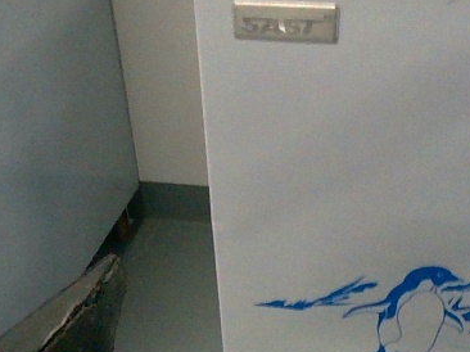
Q: how far do the fingers have to go forward to get to the fridge located at (446, 41)
Measure in metres. Just the number.
A: 0.25
Q: How much more forward travel do the fingers need to be level with the label located at (261, 21)? Measure in metres. Just the number.
A: 0.27
Q: Horizontal alignment with the label located at (261, 21) requires moving which way, left or right?
A: left
Q: In the photo, does the fridge located at (446, 41) appear to the left of the hand?
A: No.
